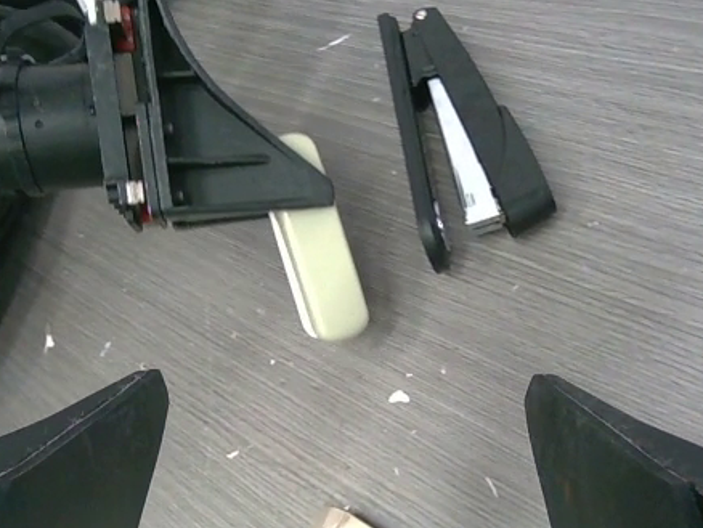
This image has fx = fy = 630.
the spot at pixel (605, 175) distance to camera (centimeters) = 32
camera-to-spot at pixel (296, 413) distance (centimeters) = 35
nearer item, the spot at pixel (16, 121) vs the spot at pixel (73, 464) = spot at pixel (73, 464)
nearer item, the spot at pixel (276, 445) vs the spot at pixel (594, 514) = spot at pixel (594, 514)
